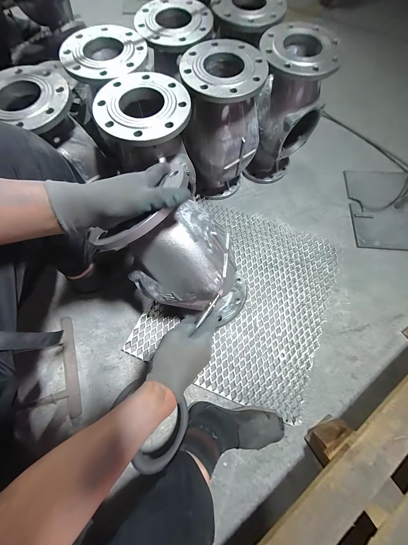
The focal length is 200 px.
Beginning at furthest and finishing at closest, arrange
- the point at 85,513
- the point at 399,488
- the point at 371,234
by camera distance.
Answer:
the point at 371,234
the point at 399,488
the point at 85,513

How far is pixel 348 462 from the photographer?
0.45 metres

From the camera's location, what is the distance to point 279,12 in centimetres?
55.0

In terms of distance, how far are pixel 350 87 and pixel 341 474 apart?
185.4 centimetres

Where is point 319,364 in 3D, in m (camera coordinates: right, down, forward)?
(0.360, 0.287, 0.621)

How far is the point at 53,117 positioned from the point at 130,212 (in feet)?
1.26

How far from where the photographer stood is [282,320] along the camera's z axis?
66.2 cm

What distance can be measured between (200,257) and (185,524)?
452 mm

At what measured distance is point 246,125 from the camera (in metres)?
0.56

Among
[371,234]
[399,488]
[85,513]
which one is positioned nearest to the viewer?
[85,513]

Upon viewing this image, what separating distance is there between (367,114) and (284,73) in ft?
3.99

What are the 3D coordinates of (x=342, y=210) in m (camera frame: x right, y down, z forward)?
(0.545, -0.244, 0.785)

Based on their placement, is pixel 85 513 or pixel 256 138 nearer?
pixel 85 513

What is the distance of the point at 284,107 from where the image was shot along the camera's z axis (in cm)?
56.7

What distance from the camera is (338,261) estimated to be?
0.71m

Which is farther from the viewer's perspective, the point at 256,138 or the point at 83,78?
the point at 256,138

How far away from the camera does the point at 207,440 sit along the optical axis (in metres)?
0.48

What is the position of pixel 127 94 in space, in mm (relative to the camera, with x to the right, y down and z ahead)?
(-175, -410, 459)

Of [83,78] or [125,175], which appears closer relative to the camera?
[125,175]

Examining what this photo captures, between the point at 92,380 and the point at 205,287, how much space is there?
1.670 feet

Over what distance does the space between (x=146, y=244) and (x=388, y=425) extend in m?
0.69

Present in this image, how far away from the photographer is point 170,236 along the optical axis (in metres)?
0.35

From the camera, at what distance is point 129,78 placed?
1.596 feet
